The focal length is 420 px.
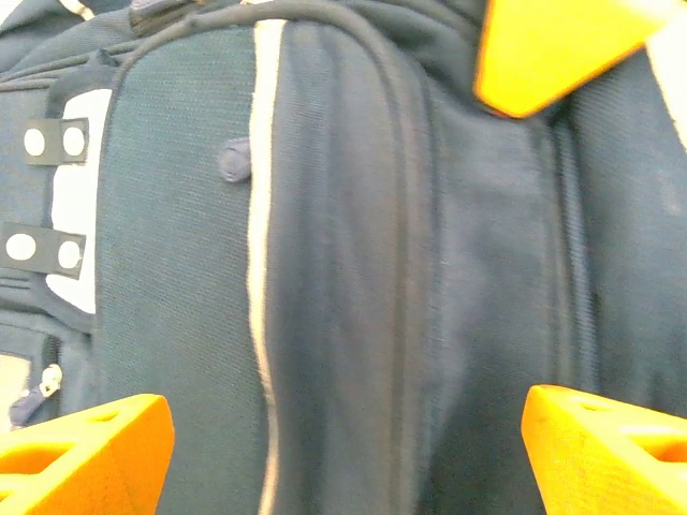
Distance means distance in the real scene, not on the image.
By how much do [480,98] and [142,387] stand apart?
0.510 feet

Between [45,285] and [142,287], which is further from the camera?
[45,285]

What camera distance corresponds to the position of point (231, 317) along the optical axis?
0.142 metres

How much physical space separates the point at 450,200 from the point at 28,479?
107mm

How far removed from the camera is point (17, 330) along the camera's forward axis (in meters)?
0.250

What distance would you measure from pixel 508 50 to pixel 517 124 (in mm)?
24

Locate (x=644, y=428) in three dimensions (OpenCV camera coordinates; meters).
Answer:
(0.052, 0.030, 0.071)

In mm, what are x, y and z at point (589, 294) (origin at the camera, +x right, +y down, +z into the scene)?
(66, 10, 109)

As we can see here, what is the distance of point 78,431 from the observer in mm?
74

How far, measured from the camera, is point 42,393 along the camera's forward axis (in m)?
0.231

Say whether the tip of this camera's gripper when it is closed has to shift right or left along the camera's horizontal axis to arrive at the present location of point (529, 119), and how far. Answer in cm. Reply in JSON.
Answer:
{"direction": "right", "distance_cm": 5.2}

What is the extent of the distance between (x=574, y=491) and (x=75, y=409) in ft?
0.784

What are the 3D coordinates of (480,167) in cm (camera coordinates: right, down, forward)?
(4.0, -2.4, 11.7)

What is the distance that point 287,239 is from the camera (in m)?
0.125

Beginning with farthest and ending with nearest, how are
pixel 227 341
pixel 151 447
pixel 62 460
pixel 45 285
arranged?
1. pixel 45 285
2. pixel 227 341
3. pixel 151 447
4. pixel 62 460

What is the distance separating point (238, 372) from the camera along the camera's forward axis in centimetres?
14.2

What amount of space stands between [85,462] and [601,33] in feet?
0.407

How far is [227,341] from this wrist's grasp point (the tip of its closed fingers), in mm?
64

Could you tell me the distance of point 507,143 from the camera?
4.55 inches

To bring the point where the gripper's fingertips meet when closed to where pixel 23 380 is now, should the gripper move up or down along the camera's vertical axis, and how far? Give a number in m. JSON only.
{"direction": "down", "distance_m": 0.039}

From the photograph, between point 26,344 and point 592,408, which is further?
point 26,344

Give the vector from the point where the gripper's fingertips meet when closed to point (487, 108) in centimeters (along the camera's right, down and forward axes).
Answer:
(4.0, -7.5, 2.2)

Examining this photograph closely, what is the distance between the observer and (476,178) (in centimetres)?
11.7

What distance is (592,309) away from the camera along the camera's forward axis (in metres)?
0.109

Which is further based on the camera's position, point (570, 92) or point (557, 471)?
point (570, 92)

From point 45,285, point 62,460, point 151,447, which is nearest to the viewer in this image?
point 62,460

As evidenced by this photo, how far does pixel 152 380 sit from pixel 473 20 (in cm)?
16.0
